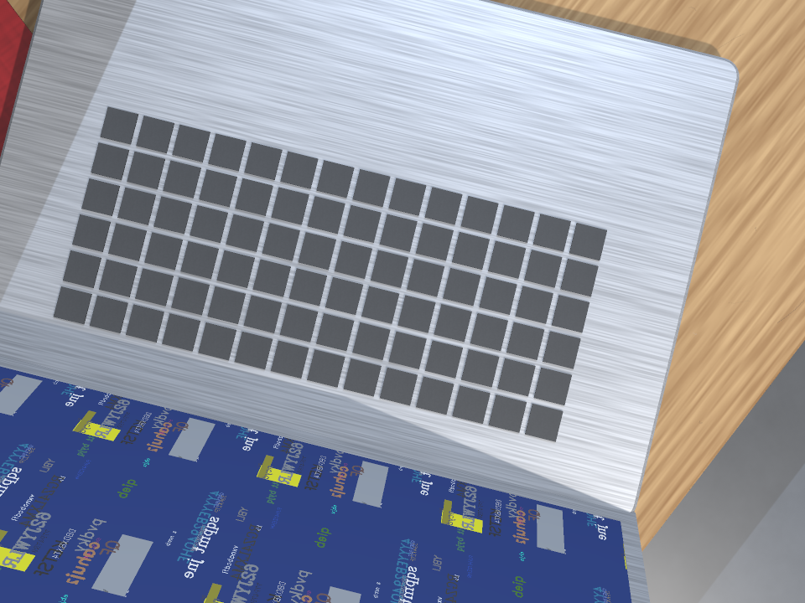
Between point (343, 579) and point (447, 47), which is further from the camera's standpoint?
point (447, 47)

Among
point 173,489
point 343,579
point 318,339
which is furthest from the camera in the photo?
point 318,339

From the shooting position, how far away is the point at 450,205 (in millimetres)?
488

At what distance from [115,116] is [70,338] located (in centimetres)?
11.6

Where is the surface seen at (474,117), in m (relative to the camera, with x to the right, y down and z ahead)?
(0.037, -0.094, 0.490)

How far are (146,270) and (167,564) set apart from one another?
16.2 centimetres

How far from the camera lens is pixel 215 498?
427 millimetres

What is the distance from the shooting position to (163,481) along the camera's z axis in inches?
16.91

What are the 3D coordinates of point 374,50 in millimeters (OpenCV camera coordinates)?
(-14, -129, 491)

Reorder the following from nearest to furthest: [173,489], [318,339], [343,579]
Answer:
[343,579], [173,489], [318,339]

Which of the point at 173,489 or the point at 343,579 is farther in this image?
the point at 173,489

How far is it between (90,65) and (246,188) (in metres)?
0.103

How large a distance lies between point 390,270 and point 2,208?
201 mm

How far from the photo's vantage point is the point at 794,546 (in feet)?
3.866

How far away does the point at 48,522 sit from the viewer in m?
0.393

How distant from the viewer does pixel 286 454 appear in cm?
46.5

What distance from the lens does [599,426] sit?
48.6cm

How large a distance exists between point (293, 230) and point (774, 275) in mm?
252

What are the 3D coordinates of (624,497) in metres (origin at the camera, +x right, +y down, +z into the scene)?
(0.112, 0.099, 0.485)

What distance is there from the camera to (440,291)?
488mm

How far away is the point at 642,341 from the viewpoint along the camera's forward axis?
48.7 cm

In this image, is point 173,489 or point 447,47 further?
point 447,47

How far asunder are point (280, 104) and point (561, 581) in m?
0.271
